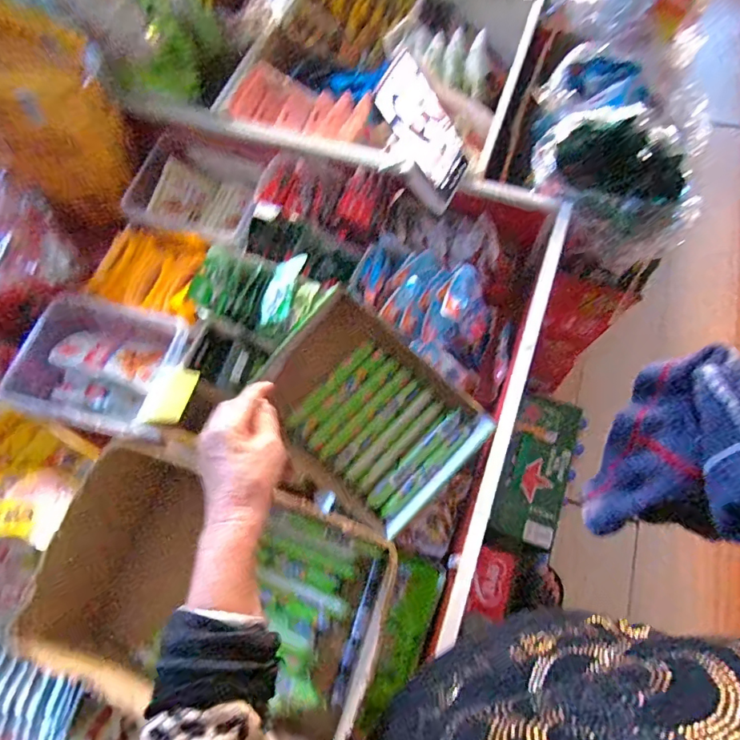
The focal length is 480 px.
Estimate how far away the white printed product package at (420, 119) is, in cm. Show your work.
Opposite edges: (386, 70), (456, 188)
Physical span: about 17.0 cm
Span in pixels = sqrt((456 - 386)^2 + (188 - 70)^2) = 137 px
Depth = focal length * physical span / span in pixels = 480 * 17.0 / 137 = 59.6 cm
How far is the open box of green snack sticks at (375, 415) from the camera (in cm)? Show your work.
Opposite edges: (284, 342), (444, 486)
Physical span: about 25.8 cm
Span in pixels = sqrt((444 - 284)^2 + (486 - 342)^2) = 215 px
Depth = focal length * physical span / span in pixels = 480 * 25.8 / 215 = 57.6 cm
